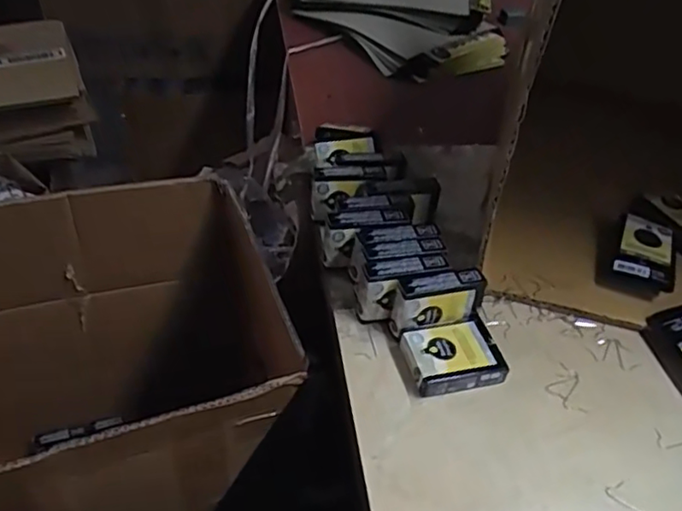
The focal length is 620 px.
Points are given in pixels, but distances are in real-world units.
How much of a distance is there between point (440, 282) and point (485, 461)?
0.455 ft

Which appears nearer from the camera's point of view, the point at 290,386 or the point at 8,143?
the point at 290,386

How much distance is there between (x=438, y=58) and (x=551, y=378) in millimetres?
585

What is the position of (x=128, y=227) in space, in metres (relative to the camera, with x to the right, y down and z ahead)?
(-0.266, -0.035, 0.772)

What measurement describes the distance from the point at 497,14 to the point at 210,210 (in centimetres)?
61.3

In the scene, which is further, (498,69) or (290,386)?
(498,69)

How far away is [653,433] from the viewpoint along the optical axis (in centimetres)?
46.3

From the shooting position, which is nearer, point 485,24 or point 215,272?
point 215,272

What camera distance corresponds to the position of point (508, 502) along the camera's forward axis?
0.417 meters

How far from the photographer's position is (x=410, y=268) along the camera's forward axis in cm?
50.3

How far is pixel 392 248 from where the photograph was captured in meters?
0.523

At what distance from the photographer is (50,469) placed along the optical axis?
1.559 ft

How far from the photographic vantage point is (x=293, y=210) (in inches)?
40.18

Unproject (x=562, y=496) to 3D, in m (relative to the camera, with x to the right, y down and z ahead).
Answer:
(0.153, 0.165, 0.424)

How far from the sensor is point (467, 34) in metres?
0.964

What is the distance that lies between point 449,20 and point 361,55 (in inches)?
7.09

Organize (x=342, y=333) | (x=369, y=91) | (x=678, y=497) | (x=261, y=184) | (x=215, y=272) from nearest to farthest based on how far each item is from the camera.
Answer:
(x=678, y=497), (x=342, y=333), (x=215, y=272), (x=369, y=91), (x=261, y=184)

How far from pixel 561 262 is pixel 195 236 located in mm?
445

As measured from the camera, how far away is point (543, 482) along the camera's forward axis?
1.412 ft

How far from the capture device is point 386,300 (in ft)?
1.674

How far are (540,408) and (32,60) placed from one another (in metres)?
1.074

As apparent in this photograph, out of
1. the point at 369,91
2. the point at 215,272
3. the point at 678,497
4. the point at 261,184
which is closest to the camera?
the point at 678,497

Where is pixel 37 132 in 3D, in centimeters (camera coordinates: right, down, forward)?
(-49.8, -20.3, 101.0)
